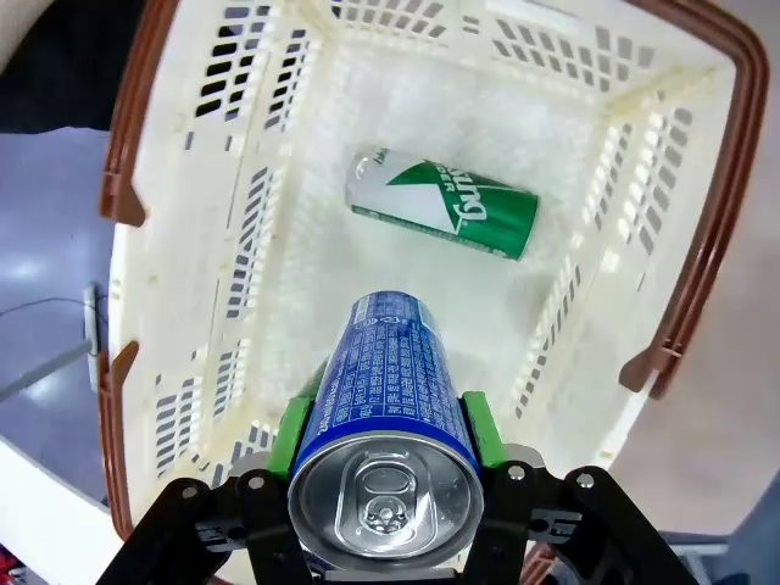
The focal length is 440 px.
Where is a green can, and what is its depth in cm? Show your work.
Position in the image: (445, 204)
Endpoints: (348, 173), (532, 228)
Apparent size = sqrt((532 - 348)^2 + (228 - 173)^2) = 192 px
Real size ≈ 13.3 cm
Depth = focal length * real size / apparent size = 440 * 13.3 / 192 = 30.5 cm
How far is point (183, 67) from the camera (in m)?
0.171
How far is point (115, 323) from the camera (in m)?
0.195
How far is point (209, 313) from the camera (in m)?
0.293
